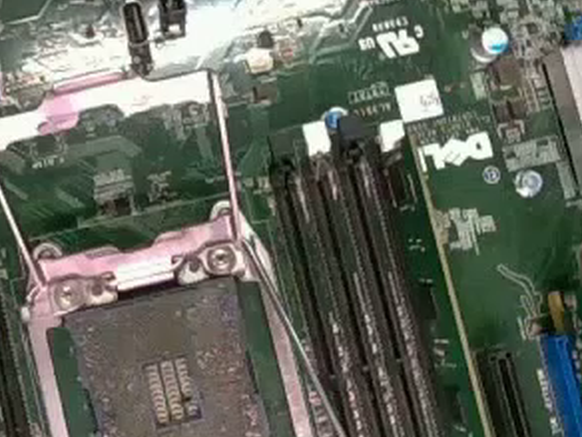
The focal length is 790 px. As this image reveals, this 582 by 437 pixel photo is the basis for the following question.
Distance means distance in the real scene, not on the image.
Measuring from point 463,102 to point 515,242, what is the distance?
0.045 meters

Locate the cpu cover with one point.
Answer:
(140, 272)

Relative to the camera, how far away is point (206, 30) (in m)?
0.244

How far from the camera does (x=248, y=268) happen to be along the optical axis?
0.790 ft

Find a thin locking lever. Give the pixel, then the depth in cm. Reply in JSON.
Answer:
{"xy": [299, 350], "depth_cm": 23.0}

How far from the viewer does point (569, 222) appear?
0.253 m

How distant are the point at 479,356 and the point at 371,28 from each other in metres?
0.105

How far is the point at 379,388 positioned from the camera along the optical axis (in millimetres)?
238

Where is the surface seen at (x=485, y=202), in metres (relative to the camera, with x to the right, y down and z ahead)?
(0.058, -0.005, 0.252)

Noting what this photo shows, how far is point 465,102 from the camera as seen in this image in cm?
25.3

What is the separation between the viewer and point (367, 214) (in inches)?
9.46

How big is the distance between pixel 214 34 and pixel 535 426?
151 millimetres

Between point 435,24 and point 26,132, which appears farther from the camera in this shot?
point 435,24

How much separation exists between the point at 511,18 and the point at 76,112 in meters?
0.141

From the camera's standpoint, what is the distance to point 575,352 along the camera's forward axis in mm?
234

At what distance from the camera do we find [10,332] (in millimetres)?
223

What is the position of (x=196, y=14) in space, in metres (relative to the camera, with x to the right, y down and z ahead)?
(-0.029, -0.063, 0.244)

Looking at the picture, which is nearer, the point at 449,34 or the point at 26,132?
the point at 26,132
